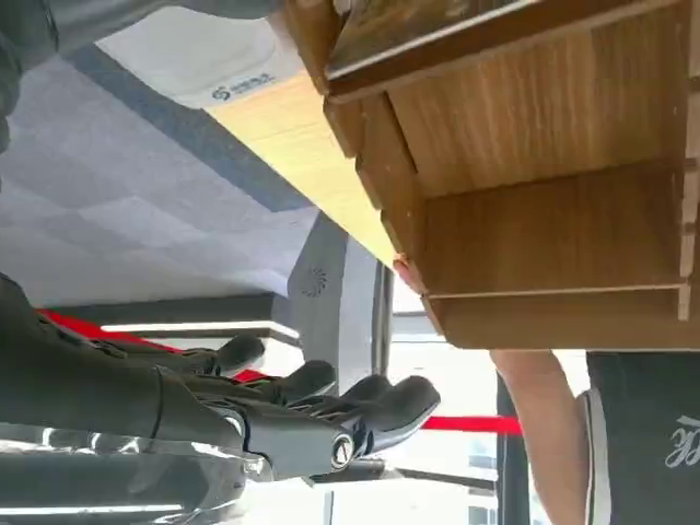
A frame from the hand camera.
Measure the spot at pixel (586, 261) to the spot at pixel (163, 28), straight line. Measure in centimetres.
20.3
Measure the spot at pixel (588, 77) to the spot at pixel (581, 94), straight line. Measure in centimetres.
0.7
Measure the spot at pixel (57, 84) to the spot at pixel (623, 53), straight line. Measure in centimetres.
176.5
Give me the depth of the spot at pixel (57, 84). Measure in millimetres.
1485
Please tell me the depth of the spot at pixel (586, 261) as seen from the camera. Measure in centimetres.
19.6
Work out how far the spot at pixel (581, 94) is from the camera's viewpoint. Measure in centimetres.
18.6
